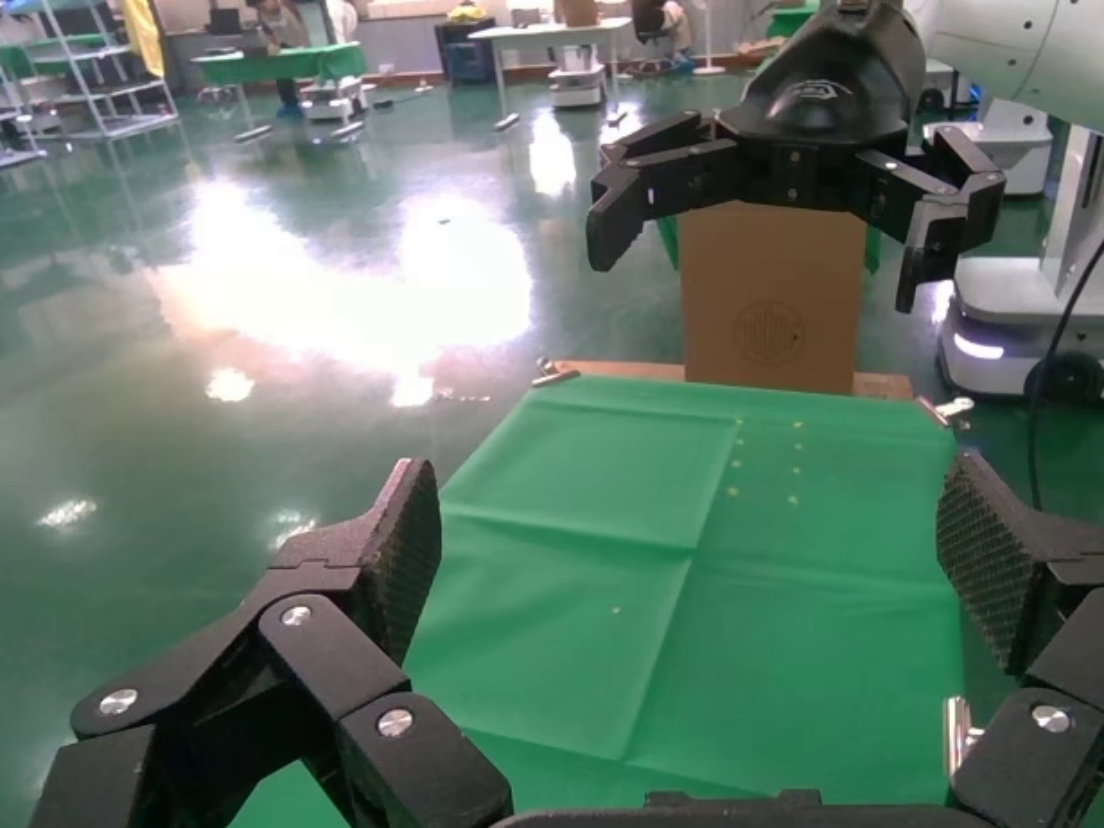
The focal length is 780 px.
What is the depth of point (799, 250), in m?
1.356
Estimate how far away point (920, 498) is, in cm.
83.8
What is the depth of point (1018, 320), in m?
1.815
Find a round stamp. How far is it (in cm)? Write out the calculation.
Pixel: (769, 333)
Endpoints: (733, 332), (805, 332)
Size in the image = 805 - 733 = 72 px
Physical size ~ 13.2 cm
Depth = focal length * physical size / size in the image = 780 * 13.2 / 72 = 143.0 cm
